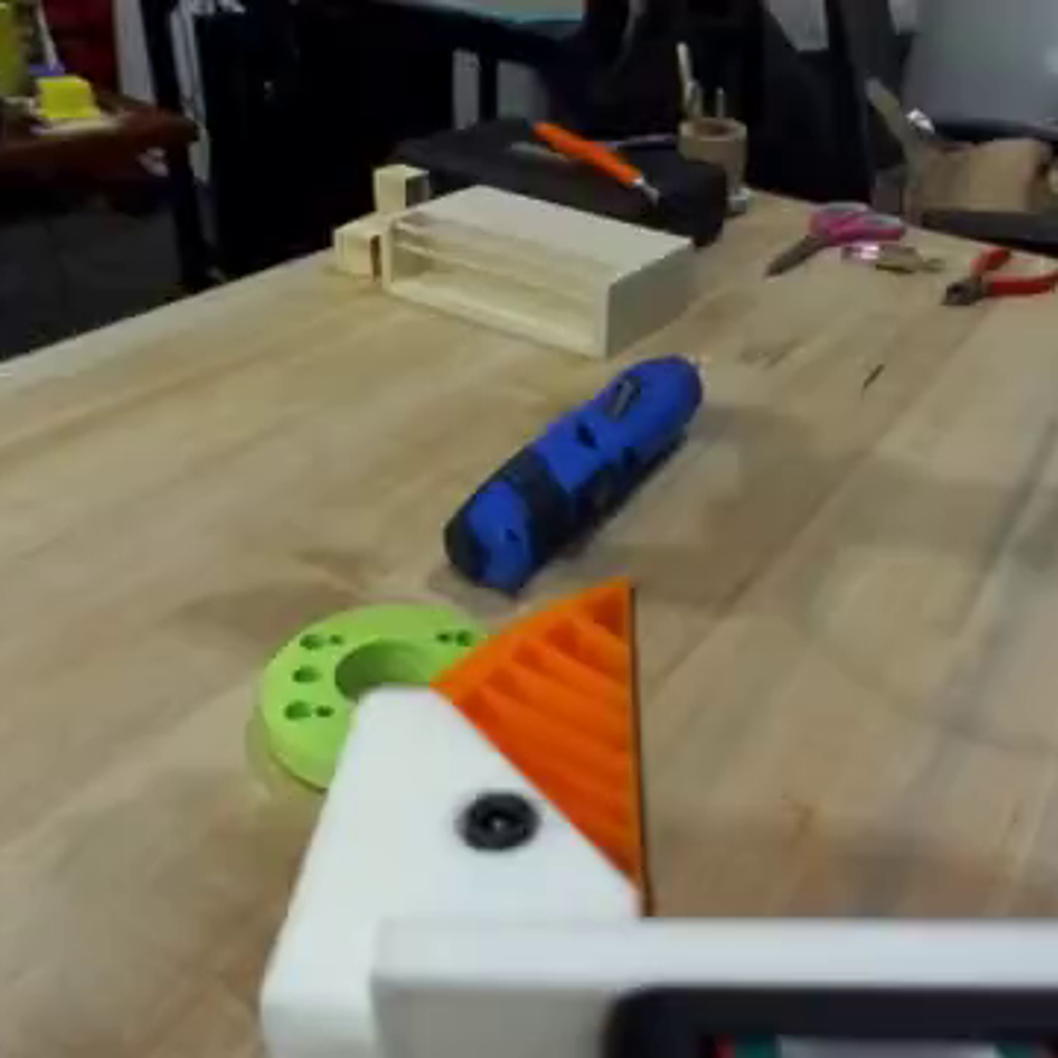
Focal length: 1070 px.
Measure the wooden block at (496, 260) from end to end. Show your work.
True size ≈ 20.8 cm
Edge pixels: (393, 233), (683, 309)
Apparent size = √((683 − 393)² + (309 − 233)²) = 300 px
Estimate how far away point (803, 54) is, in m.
1.72
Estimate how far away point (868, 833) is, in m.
0.37
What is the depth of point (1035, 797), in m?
0.39
